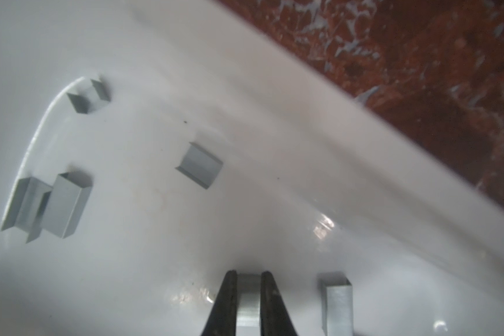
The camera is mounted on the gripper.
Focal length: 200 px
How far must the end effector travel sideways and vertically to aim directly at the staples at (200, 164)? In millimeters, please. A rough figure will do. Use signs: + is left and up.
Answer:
(+20, +48)
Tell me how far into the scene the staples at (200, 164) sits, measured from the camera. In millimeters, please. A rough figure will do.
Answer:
90
